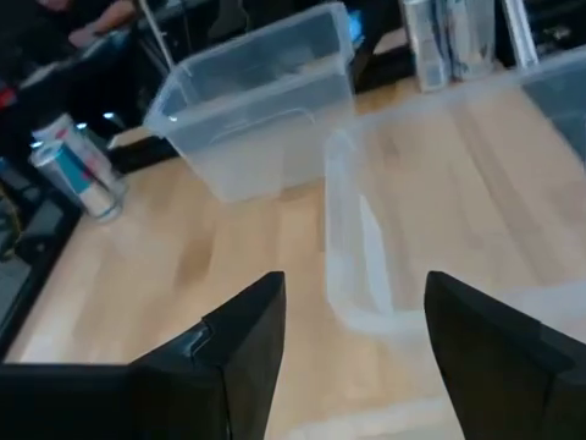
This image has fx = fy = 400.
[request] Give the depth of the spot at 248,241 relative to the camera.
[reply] around 49.0 cm
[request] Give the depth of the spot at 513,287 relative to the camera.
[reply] around 32.3 cm
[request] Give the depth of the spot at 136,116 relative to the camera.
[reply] around 249.4 cm
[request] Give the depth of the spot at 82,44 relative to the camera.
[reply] around 207.3 cm
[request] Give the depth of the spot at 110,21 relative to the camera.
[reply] around 222.4 cm
